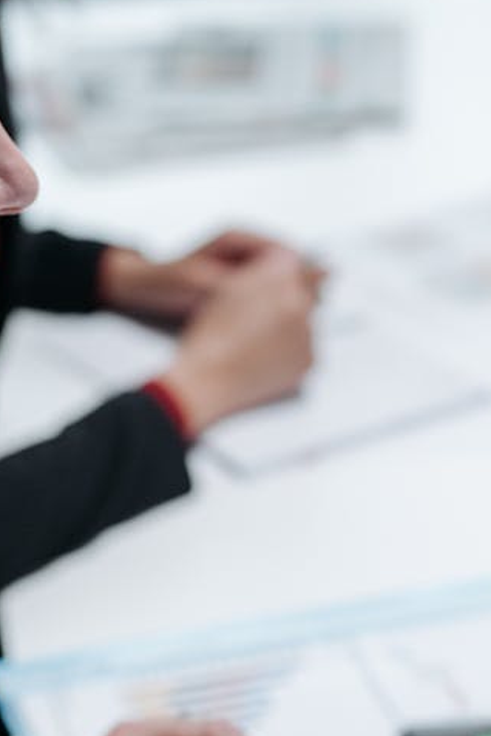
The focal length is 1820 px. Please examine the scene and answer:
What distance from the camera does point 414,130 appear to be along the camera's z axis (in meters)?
2.36

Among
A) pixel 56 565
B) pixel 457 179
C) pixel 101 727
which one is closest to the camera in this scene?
pixel 101 727

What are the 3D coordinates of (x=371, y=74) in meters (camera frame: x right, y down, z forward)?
(0.17, -0.40, 2.53)

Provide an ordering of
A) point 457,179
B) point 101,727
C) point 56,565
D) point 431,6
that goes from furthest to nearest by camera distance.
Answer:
point 431,6
point 457,179
point 56,565
point 101,727

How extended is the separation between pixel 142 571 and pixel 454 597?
27cm

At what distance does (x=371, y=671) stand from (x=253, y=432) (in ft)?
1.41

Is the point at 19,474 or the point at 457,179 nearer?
the point at 19,474

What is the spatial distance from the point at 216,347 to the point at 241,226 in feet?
1.35

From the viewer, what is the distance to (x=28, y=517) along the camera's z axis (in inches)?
59.2

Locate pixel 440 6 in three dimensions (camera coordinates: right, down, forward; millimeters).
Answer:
(292, -540, 2821)

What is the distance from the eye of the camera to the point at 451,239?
2.07 m

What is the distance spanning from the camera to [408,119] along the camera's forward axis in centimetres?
240

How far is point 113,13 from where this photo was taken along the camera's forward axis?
2.85 meters

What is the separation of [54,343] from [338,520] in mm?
522

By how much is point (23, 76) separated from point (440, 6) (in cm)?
65

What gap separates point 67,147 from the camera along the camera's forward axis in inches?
95.2

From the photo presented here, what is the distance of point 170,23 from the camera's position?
277 cm

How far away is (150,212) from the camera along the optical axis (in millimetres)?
2258

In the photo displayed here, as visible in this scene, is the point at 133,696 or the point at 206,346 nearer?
the point at 133,696

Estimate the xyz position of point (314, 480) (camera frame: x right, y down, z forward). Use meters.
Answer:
(0.06, 0.10, 1.64)

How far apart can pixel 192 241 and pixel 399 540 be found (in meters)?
0.73

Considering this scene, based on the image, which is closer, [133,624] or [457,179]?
[133,624]

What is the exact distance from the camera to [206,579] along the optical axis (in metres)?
1.49
